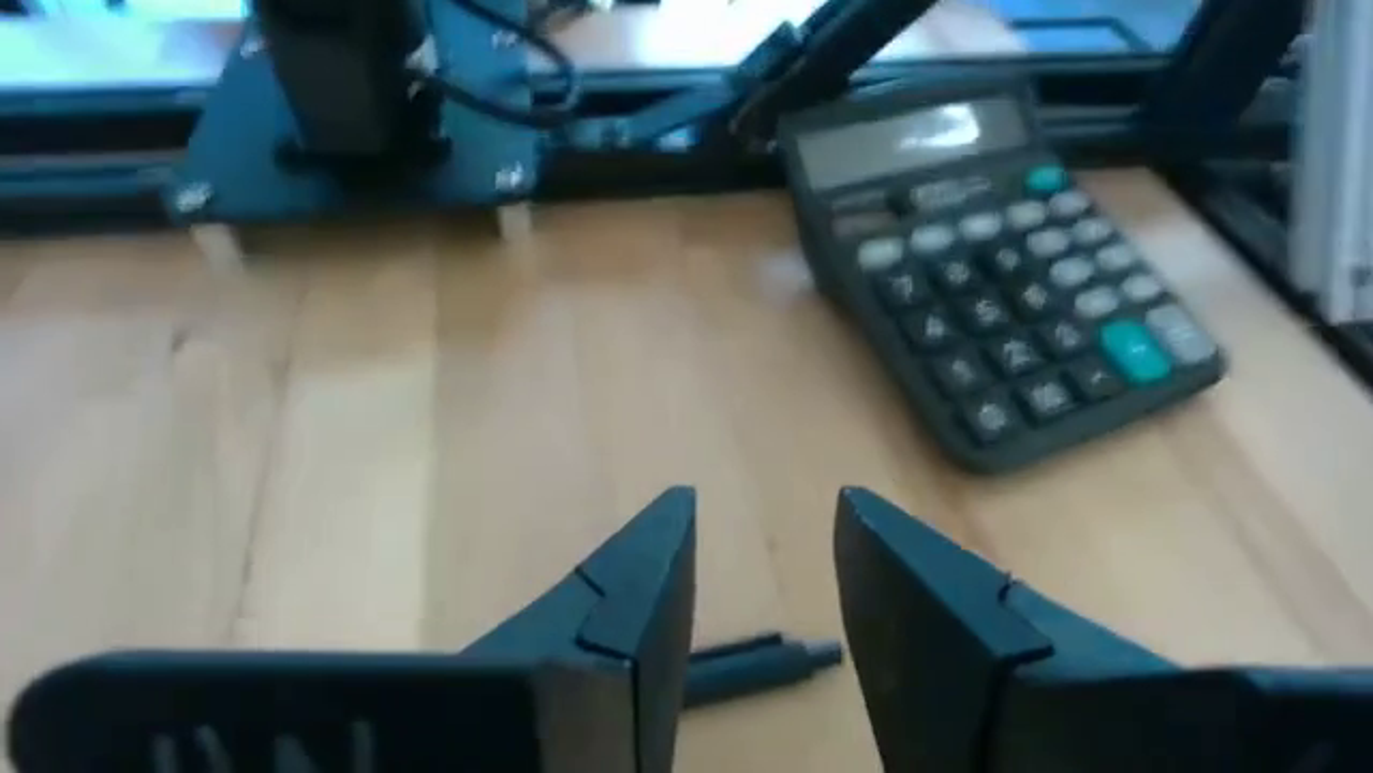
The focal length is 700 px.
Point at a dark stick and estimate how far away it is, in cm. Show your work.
Location: (749, 658)
Edge pixels: (754, 638), (766, 690)
Apparent span = √((766 − 754)² + (690 − 638)²) = 53 px
Physical span ≈ 1.3 cm
Distance from the camera = focal length × physical span / apparent span = 700 × 1.3 / 53 = 17.2 cm
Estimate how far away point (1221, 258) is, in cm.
29.3
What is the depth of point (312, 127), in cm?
24.2
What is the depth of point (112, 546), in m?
0.18
